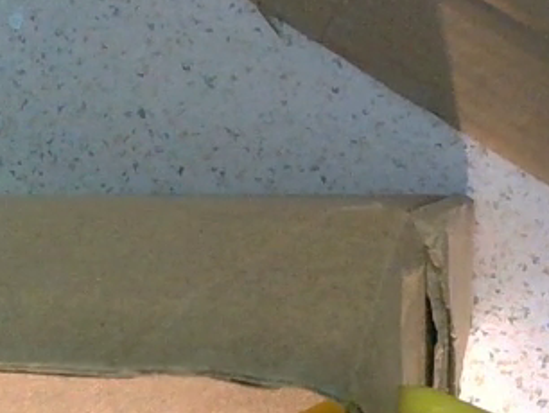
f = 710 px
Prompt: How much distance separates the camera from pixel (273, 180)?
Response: Roughly 28.3 cm from the viewpoint.

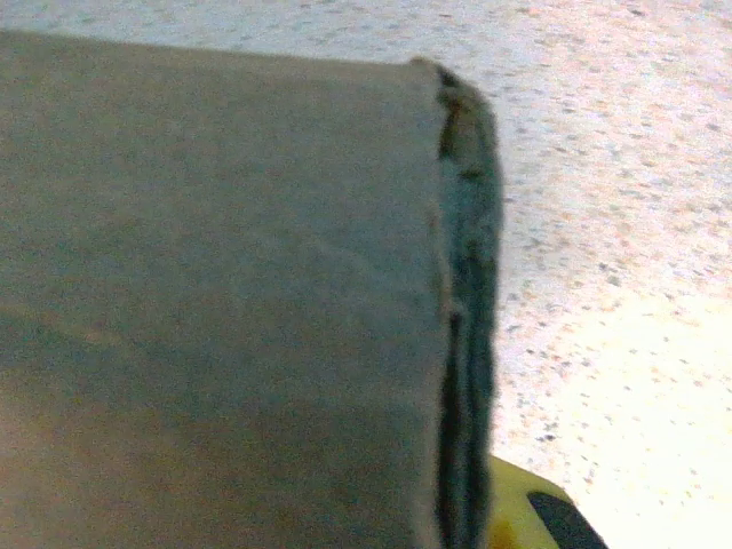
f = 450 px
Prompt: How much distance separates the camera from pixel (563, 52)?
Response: Roughly 19.0 cm from the viewpoint.

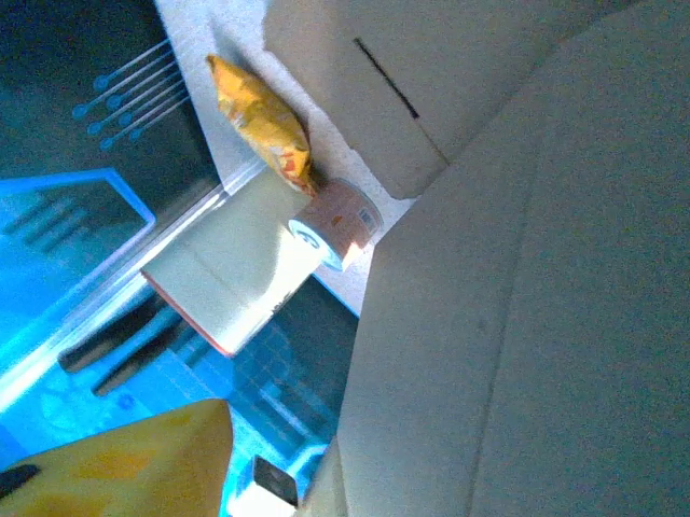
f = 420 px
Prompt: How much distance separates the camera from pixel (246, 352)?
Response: Roughly 85.8 cm from the viewpoint.

